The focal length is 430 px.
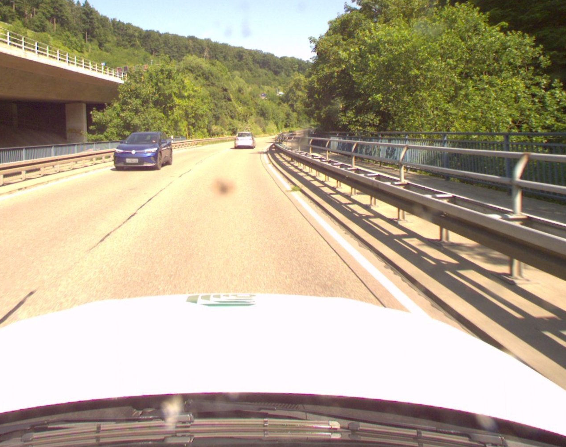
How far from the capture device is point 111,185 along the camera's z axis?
1179 centimetres

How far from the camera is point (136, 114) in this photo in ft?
109

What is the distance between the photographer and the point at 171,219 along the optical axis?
7.52m

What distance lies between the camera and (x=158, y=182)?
12.4 meters

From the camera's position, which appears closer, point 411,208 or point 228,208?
point 411,208

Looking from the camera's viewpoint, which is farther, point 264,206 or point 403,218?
point 264,206

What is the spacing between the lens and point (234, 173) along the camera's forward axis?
15327 millimetres

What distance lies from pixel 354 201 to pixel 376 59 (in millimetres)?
11010

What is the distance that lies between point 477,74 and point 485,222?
534 inches

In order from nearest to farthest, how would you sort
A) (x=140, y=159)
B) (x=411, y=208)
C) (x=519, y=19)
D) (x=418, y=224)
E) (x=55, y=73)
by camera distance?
1. (x=411, y=208)
2. (x=418, y=224)
3. (x=140, y=159)
4. (x=519, y=19)
5. (x=55, y=73)

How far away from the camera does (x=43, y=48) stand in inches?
1280

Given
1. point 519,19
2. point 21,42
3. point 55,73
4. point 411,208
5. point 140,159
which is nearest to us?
point 411,208

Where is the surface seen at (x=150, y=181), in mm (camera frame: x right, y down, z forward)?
(-4101, -1212, 12734)

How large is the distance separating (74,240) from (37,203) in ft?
12.4

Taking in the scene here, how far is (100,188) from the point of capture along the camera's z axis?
11.0 metres

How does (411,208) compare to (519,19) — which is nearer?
(411,208)

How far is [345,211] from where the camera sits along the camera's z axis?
7.94 metres

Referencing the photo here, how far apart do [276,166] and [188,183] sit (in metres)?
6.08

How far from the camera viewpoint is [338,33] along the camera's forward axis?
24.4 metres

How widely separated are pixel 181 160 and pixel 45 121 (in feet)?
181

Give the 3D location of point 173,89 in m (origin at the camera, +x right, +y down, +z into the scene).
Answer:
(-10.76, -12.63, 39.37)

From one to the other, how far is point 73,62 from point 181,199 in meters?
41.8

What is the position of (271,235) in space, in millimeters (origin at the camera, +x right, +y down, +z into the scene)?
(-205, 151, 6504)
